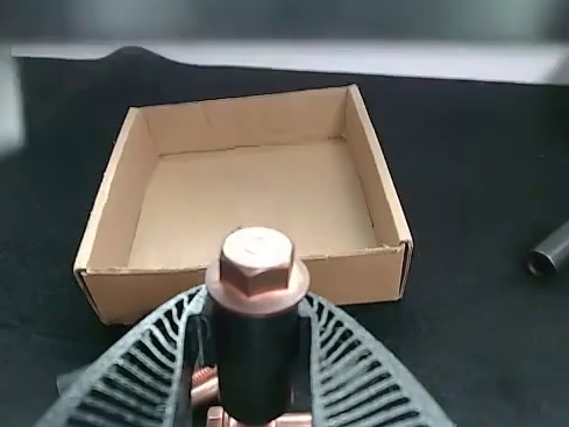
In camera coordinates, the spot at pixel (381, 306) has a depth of 269 millimetres.
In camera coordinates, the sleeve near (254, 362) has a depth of 122 millimetres.
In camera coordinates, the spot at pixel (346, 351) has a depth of 108 millimetres.
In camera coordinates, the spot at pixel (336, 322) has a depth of 116 millimetres.
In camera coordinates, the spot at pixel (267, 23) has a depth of 445 millimetres.
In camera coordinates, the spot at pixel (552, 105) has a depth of 393 millimetres.
